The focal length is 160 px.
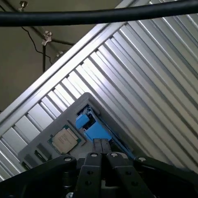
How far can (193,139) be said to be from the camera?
13.89 inches

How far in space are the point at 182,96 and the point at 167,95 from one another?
1.26 inches

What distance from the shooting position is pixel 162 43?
0.34 meters

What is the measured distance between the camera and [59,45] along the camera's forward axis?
105.9cm

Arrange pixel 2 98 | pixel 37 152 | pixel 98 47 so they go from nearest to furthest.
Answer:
pixel 37 152, pixel 98 47, pixel 2 98

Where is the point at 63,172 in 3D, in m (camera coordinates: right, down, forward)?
(-0.022, 0.045, 0.097)

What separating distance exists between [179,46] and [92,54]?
17.9 centimetres

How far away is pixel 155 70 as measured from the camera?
13.46 inches

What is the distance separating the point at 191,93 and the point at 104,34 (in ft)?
0.71

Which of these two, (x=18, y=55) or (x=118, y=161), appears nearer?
(x=118, y=161)

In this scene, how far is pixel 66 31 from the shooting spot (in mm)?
1218

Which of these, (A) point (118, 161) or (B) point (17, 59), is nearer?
(A) point (118, 161)

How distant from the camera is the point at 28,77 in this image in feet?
3.96

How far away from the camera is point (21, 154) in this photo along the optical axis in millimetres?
329

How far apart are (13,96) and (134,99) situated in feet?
3.71

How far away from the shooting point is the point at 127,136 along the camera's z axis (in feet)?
1.13

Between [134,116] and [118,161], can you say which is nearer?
[118,161]

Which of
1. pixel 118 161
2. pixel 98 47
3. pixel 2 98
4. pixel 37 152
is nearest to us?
pixel 118 161

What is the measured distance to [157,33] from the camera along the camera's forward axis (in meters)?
0.34

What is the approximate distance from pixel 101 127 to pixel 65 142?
16.5 centimetres

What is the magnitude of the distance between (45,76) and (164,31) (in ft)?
0.86

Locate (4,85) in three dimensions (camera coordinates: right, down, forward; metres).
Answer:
(-0.732, -0.107, 1.205)

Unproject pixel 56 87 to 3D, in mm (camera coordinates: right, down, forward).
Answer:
(-89, -24, 336)
